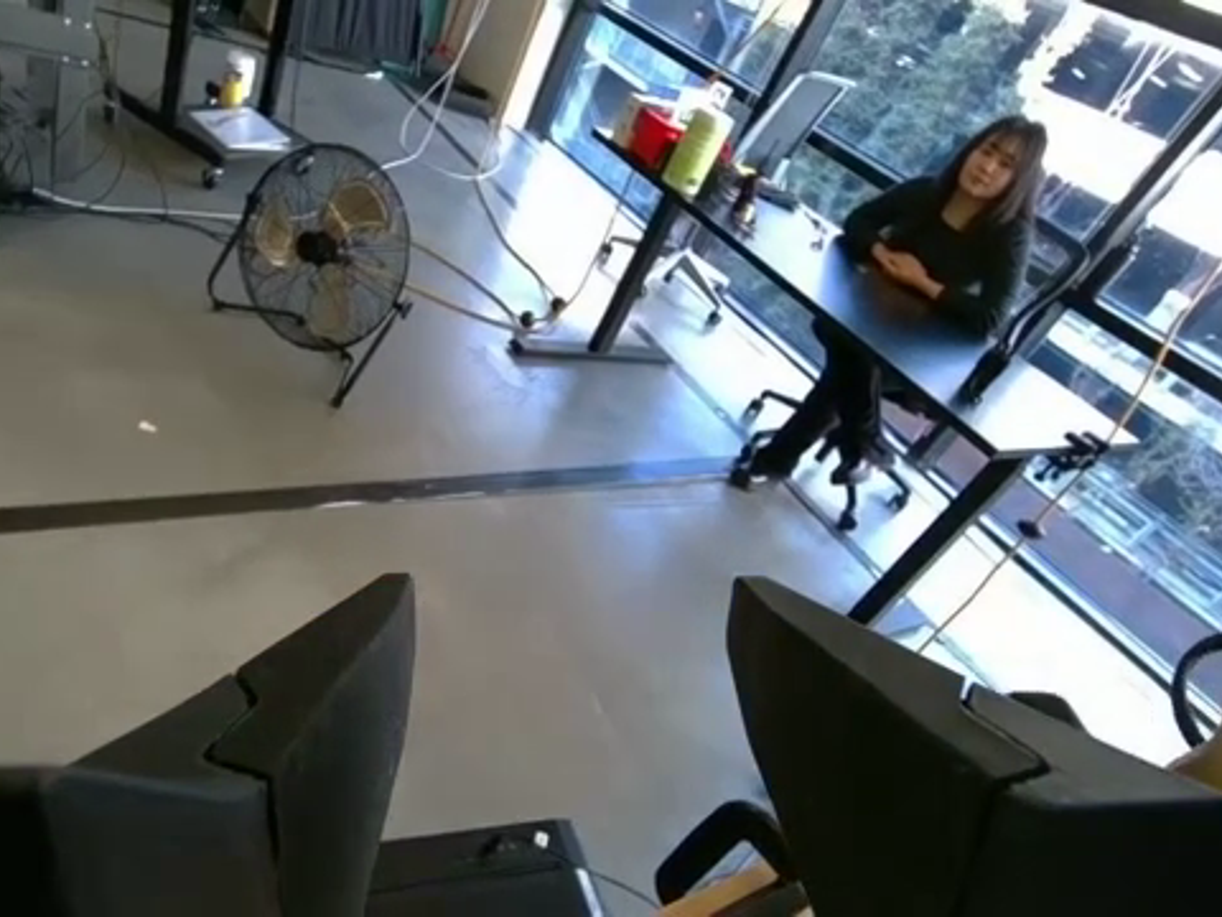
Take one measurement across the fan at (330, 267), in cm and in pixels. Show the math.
True size ≈ 53.3 cm
Edges: (244, 204), (401, 318)
Size in pixels = √((401 - 244)² + (318 - 204)²) = 194 px
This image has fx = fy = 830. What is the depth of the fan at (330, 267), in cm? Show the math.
Distance from the camera = focal length · true size / size in pixels = 830 · 53.3 / 194 = 228.0 cm
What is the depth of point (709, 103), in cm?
225.7
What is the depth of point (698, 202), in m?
2.303
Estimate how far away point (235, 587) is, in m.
1.671
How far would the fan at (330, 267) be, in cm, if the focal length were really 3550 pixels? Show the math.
Distance from the camera = focal length · true size / size in pixels = 3550 · 53.3 / 194 = 975.3 cm
